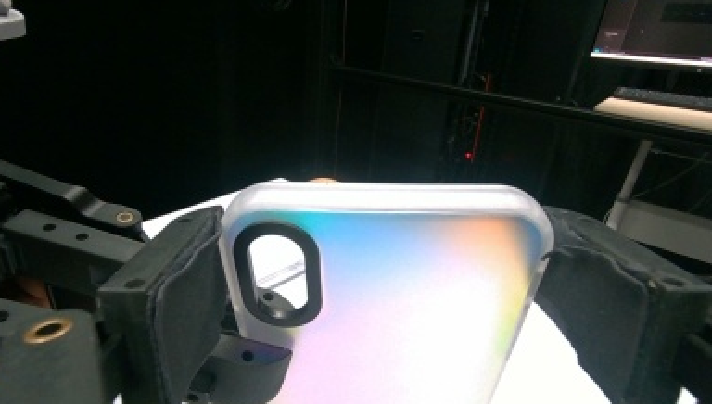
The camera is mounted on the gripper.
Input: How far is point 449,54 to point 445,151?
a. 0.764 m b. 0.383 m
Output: b.
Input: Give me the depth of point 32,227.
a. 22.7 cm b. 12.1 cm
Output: b.
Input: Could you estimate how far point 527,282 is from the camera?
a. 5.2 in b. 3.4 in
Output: b.
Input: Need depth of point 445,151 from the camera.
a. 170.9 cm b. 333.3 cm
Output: a.
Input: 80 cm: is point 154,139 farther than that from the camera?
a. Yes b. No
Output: a.
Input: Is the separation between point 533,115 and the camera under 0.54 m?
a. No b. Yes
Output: a.
